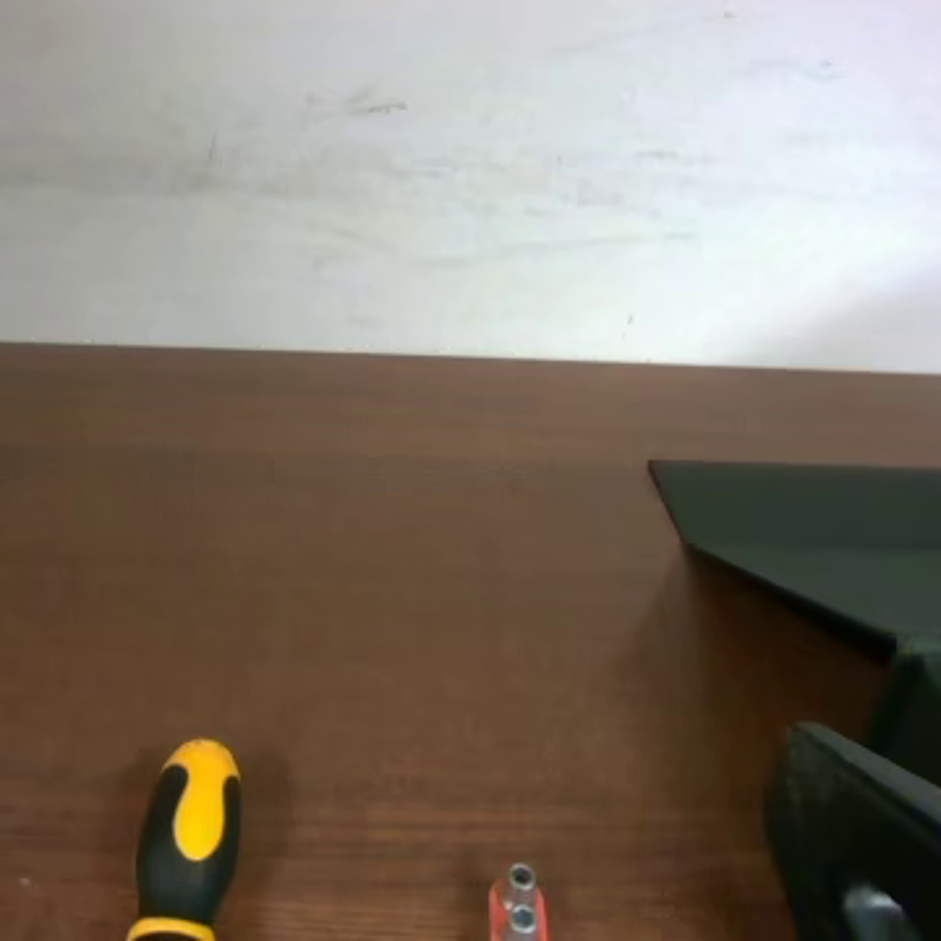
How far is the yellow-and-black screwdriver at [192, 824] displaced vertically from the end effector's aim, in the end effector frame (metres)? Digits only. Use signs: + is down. 0.130
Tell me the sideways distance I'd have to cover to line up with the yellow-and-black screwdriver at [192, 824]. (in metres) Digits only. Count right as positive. -0.052
